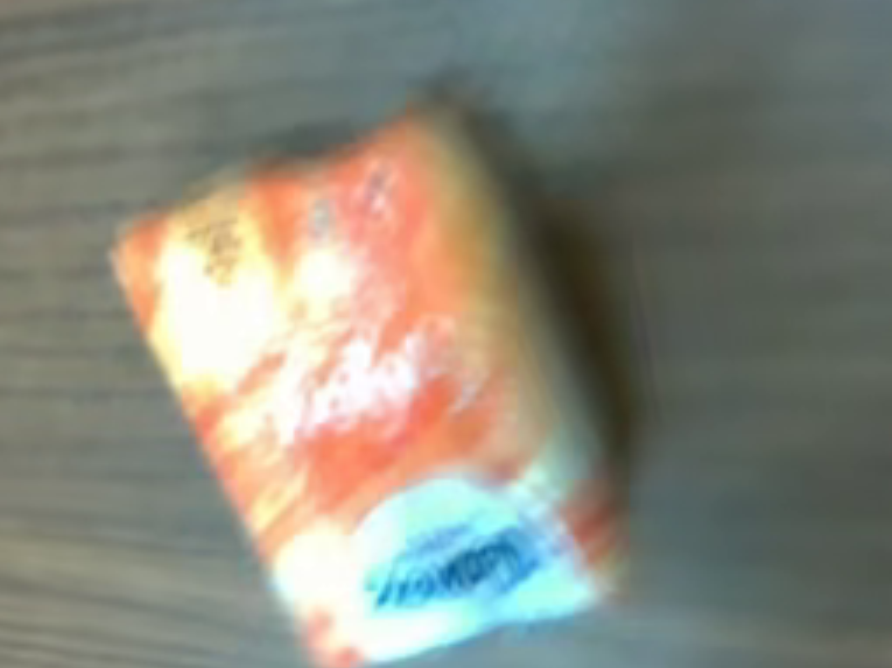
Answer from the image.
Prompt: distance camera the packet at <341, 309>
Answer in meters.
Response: The packet at <341, 309> lies at roughly 0.154 meters from the camera.

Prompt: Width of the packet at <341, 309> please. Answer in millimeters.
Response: The true width of the packet at <341, 309> is 53 millimeters.

